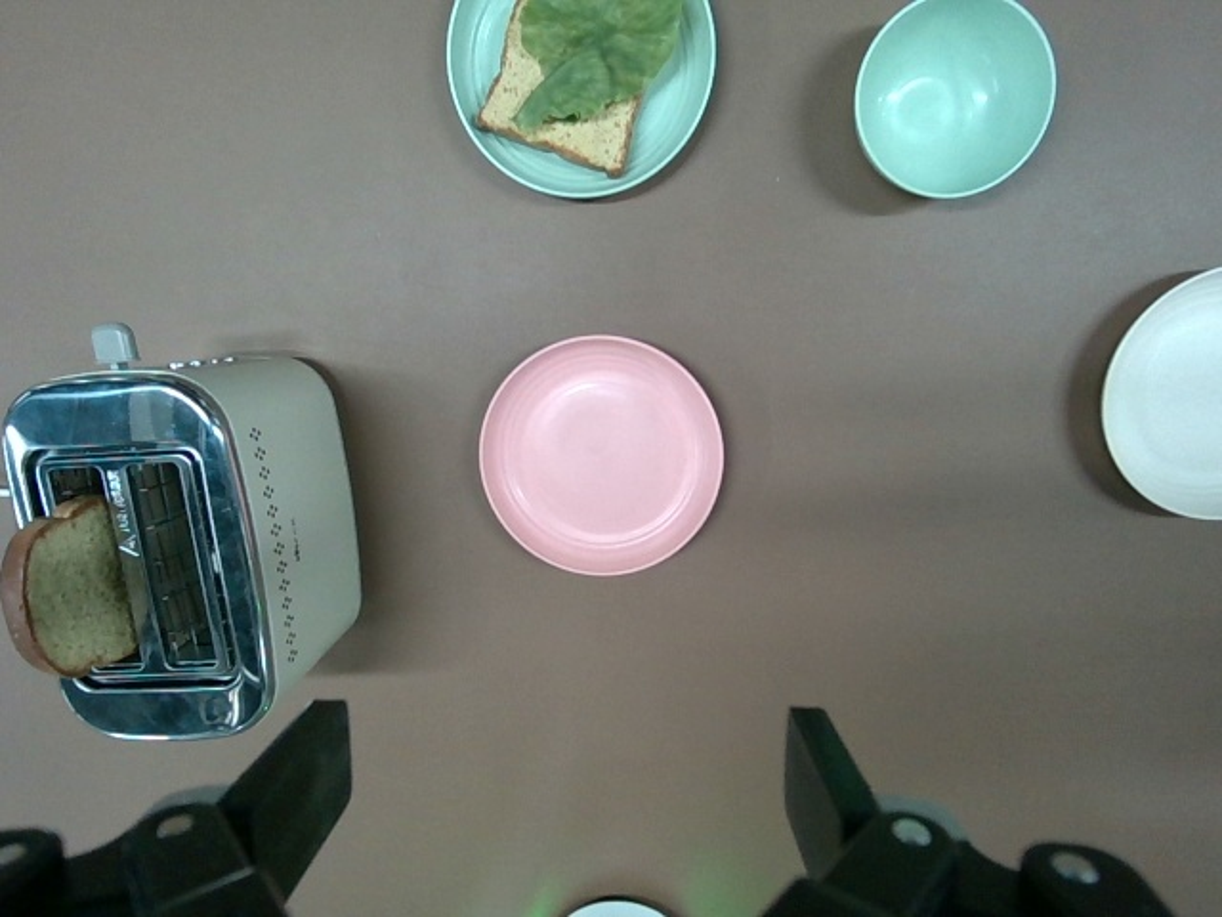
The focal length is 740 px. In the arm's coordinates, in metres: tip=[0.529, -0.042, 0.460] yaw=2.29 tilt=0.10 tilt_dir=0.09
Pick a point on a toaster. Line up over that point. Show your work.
Toaster: pixel (214, 457)
Going straight down, the gripper lands at: (636, 448)
Error right in the image ~ -0.257 m
Error up in the image ~ 0.024 m
Image right, in the arm's axes = (cos(yaw), sin(yaw)) = (cos(2.29), sin(2.29)) = (-0.659, 0.752)
Image up, in the arm's axes = (-sin(yaw), cos(yaw)) = (-0.752, -0.659)
Move = error right * image right + error up * image up = -0.257 * (-0.659, 0.752) + 0.024 * (-0.752, -0.659) = (0.151, -0.209) m
Goal = tip + move = (0.529, -0.042) + (0.151, -0.209) = (0.680, -0.251) m
Distance to move = sqrt(0.151**2 + (-0.209)**2) = 0.258 m
Lined up already (within 0.02 m)? 0.258 >= 0.02, so no
